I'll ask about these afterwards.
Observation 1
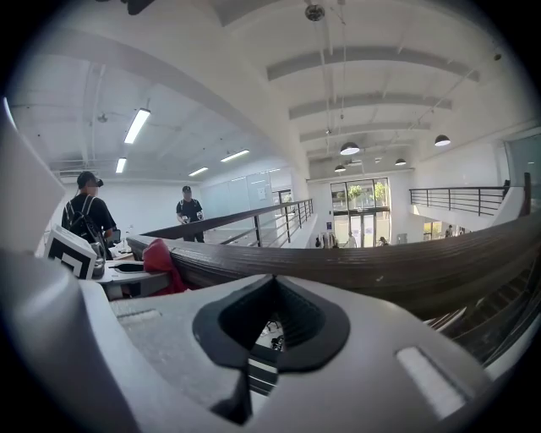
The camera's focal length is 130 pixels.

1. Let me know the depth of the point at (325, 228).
Depth: 7.17m.
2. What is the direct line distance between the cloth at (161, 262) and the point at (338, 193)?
Around 7.72m, point to point.
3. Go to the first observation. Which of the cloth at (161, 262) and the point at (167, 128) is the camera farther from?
The point at (167, 128) lies farther out.
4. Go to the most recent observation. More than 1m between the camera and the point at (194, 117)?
Yes.
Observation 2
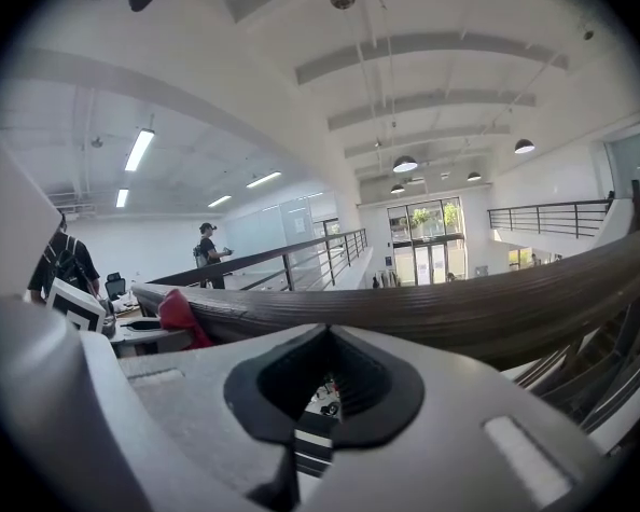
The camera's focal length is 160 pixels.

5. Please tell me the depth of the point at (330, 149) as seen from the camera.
The depth is 3.21m.
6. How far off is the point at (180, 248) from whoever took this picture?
Close to 4.95m.
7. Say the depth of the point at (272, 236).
I'd say 5.62m.
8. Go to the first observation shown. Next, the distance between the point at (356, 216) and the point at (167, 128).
9.30m or so.
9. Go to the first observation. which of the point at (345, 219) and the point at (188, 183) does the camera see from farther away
That would be the point at (345, 219).
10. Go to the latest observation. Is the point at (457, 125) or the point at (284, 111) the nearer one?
The point at (284, 111) sits closer.
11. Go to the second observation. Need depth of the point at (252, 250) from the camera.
6.03m.
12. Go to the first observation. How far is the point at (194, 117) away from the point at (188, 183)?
It's about 4.02m.
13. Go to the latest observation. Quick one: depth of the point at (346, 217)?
Close to 5.06m.
